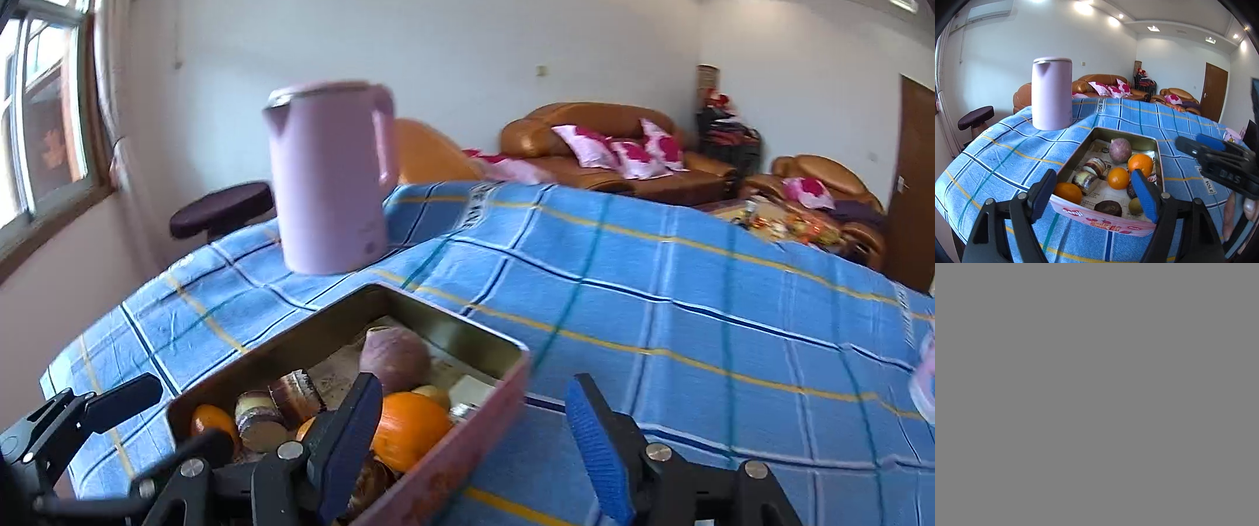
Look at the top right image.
The width of the round purple fruit @ (x=1120, y=151) is 0.05 m.
The distance from the camera to the round chocolate cake @ (x=1108, y=207) is 0.14 m.
For the open tin @ (x=1101, y=221) versus the round purple fruit @ (x=1120, y=151), the deeper object is the round purple fruit.
